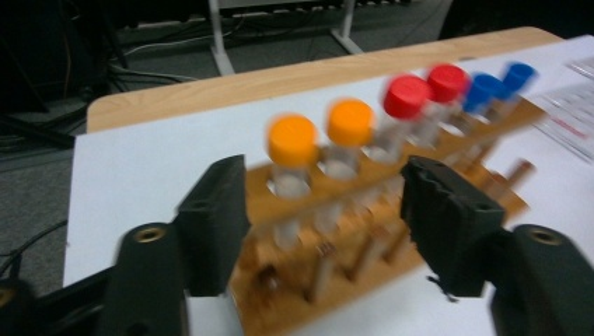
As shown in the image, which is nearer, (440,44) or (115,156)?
(115,156)

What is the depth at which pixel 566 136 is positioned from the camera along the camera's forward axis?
12.65 inches

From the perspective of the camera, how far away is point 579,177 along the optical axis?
293mm

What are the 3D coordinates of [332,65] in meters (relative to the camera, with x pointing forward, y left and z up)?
(0.457, -0.054, 0.155)

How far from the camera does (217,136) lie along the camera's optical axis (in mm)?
305

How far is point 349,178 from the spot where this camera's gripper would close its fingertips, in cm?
5.1

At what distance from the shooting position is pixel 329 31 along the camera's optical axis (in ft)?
6.317

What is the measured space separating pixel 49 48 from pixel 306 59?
3.663ft

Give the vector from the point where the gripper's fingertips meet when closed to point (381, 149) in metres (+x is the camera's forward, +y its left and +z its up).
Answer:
(0.050, -0.036, 0.018)

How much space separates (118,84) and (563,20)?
1.829 meters

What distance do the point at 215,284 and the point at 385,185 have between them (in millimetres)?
131

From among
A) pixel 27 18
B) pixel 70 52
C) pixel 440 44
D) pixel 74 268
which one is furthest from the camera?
pixel 70 52

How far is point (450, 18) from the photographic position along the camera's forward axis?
4.543 feet

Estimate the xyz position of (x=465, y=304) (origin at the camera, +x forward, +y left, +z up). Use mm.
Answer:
(204, -114, -92)

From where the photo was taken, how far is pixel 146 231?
0.224 feet

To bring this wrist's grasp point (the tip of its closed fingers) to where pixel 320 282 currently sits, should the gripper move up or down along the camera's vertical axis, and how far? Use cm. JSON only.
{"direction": "down", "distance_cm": 5.4}

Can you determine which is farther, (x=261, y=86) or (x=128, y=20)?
(x=128, y=20)

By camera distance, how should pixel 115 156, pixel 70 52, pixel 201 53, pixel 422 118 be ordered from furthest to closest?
pixel 201 53 → pixel 70 52 → pixel 115 156 → pixel 422 118

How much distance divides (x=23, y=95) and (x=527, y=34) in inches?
57.50

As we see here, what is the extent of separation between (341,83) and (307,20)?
1819 mm

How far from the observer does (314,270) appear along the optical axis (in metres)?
0.163

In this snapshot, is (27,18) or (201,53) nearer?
(27,18)

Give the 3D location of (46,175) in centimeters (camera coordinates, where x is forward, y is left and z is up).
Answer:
(104.5, 86.6, -2.5)

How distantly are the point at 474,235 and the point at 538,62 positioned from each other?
535 millimetres

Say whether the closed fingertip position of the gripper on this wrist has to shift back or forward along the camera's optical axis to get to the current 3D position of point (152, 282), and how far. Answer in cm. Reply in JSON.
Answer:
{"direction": "back", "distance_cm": 6.0}

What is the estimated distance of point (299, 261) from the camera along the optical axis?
0.652 feet

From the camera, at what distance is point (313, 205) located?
5.95 inches
